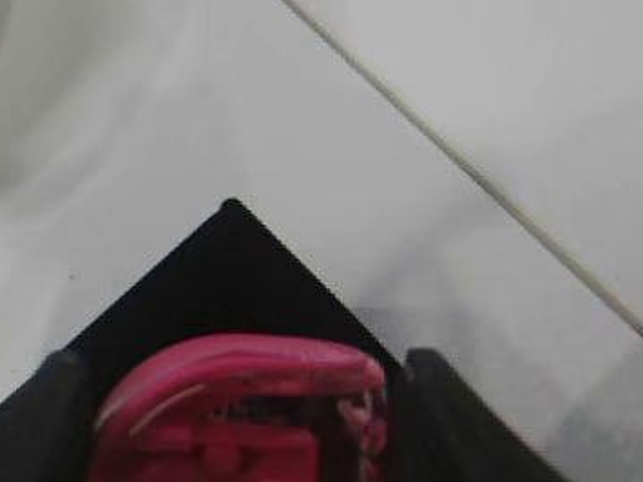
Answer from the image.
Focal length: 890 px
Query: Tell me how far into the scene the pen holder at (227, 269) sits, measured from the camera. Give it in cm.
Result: 16.9 centimetres
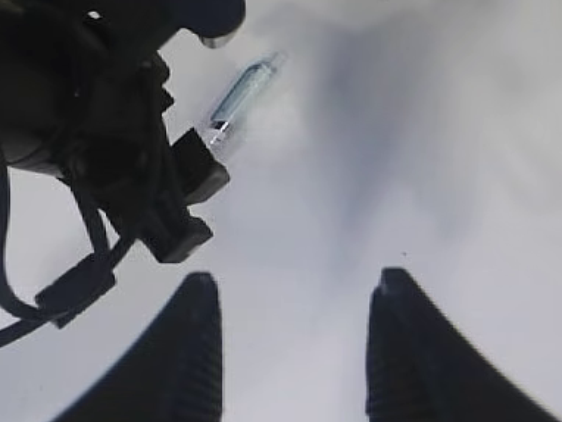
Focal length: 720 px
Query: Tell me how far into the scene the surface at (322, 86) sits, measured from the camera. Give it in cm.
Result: 43.3 centimetres
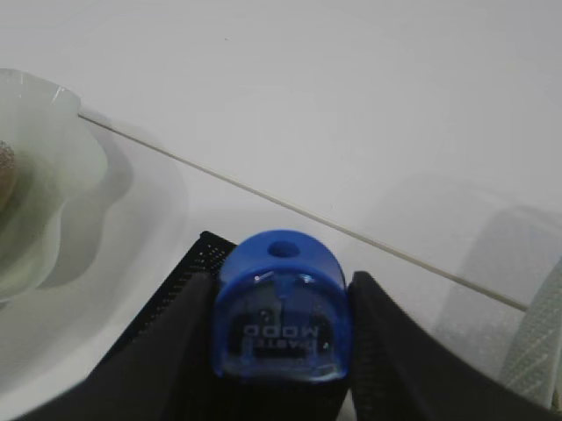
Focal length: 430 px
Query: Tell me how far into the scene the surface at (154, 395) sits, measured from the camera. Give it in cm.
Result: 6.6 centimetres
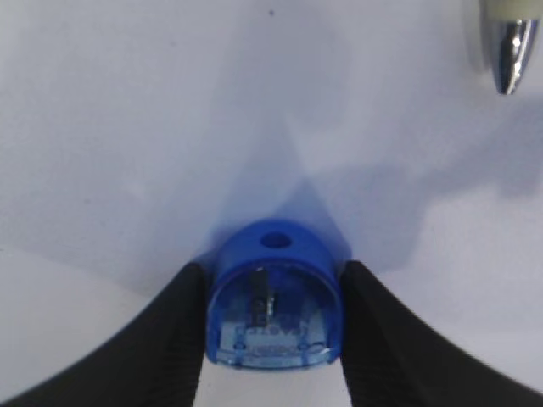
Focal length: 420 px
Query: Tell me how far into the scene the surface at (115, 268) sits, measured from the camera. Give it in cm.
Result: 11.7 centimetres
